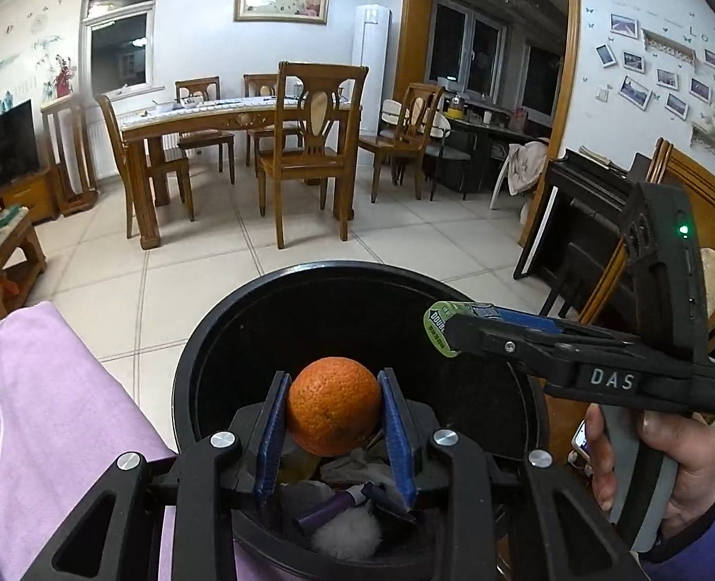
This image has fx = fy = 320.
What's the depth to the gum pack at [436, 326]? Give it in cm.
Approx. 18.7 centimeters
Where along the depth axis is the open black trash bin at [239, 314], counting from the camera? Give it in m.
Approx. 0.249 meters
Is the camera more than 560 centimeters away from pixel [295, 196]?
No
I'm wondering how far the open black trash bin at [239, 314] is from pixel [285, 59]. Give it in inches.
Approx. 132.6 inches
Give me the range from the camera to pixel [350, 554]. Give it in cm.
Approx. 27.2 centimeters
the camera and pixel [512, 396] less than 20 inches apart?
Yes
